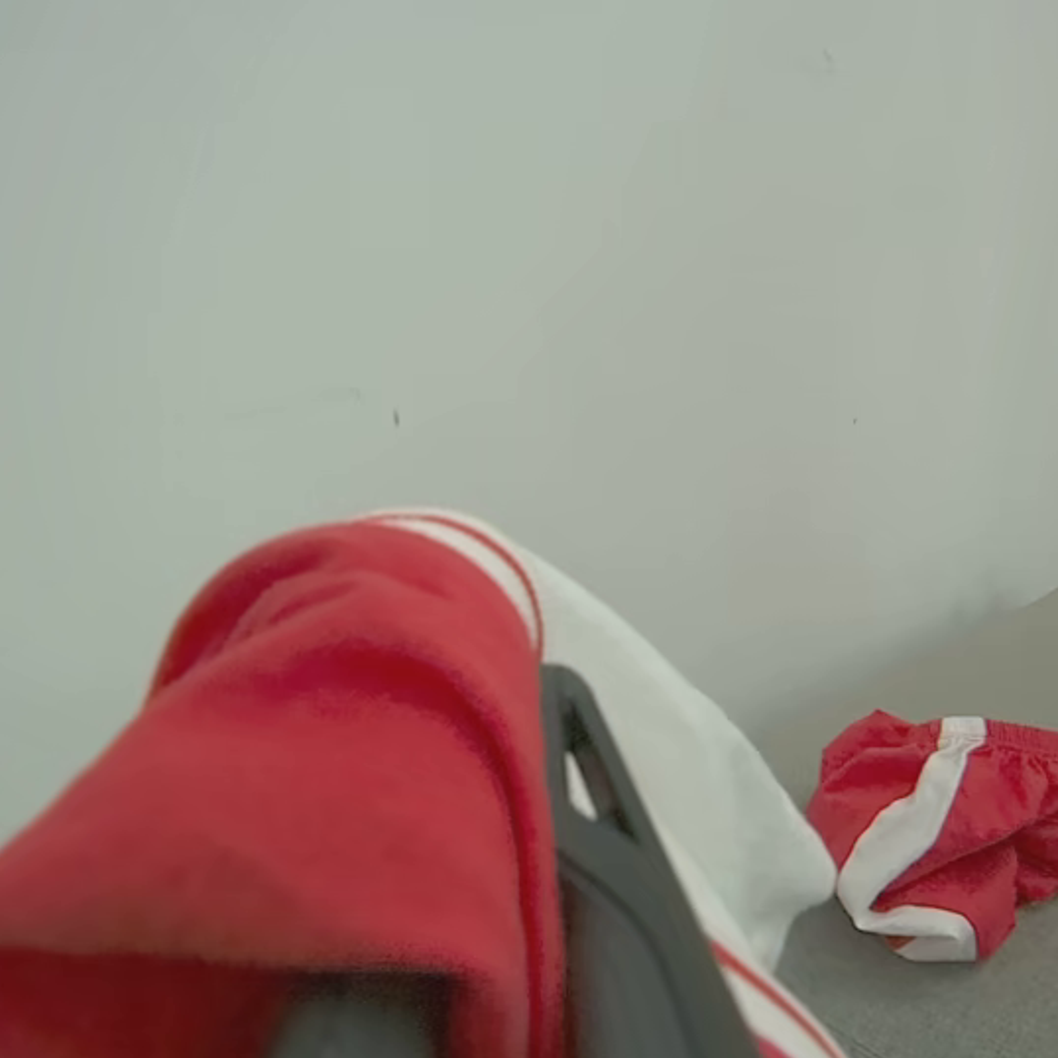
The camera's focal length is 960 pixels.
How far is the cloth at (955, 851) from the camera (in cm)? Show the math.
True size ≈ 12.7 cm
Edge pixels: (949, 960), (963, 719)
Size in pixels = √((963 − 949)² + (960 − 719)²) = 241 px
Distance from the camera = focal length × true size / size in pixels = 960 × 12.7 / 241 = 50.6 cm
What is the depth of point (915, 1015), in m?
0.477
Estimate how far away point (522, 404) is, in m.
0.646
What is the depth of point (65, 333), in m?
0.445
